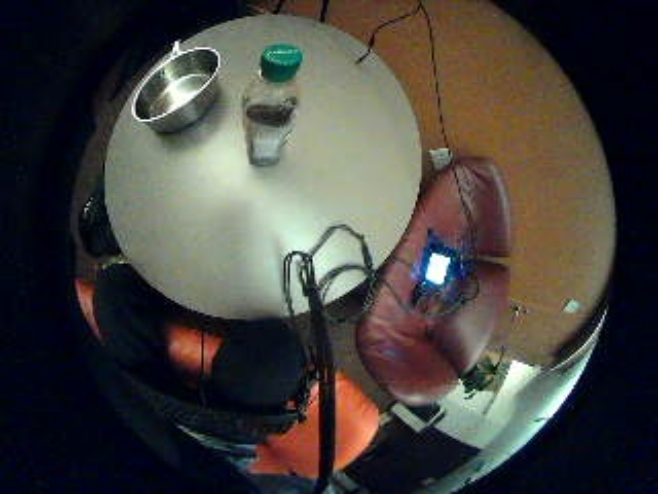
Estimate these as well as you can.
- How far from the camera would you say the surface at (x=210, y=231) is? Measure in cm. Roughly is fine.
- Around 23 centimetres
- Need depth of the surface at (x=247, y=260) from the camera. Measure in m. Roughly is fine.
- Around 0.26 metres
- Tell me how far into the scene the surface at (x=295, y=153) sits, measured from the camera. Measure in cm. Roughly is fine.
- Around 28 centimetres
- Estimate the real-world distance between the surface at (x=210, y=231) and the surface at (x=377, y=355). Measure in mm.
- Around 448 millimetres
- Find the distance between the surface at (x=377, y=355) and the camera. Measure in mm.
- Around 314 millimetres
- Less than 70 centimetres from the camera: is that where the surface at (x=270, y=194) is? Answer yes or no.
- Yes
